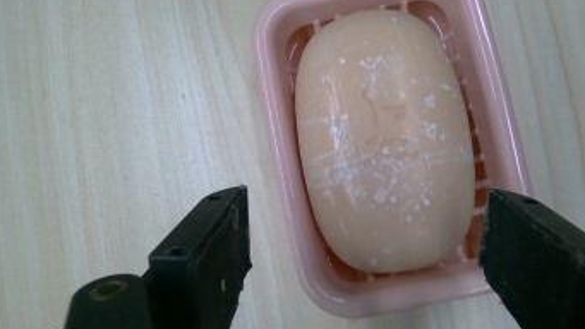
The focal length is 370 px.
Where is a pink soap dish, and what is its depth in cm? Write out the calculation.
Pixel: (355, 293)
Opposite edges: (275, 161), (513, 117)
Span in the image = sqrt((513 - 275)**2 + (161 - 117)**2) = 242 px
Real span ~ 8.5 cm
Depth = focal length * real span / span in the image = 370 * 8.5 / 242 = 13.0 cm
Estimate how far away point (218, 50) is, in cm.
17.2
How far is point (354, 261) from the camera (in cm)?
12.7
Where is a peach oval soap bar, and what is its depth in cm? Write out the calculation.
Pixel: (386, 151)
Opposite edges: (361, 13), (407, 270)
Span in the image = sqrt((407 - 361)**2 + (270 - 13)**2) = 261 px
Real span ~ 8.8 cm
Depth = focal length * real span / span in the image = 370 * 8.8 / 261 = 12.5 cm
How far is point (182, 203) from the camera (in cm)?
16.8
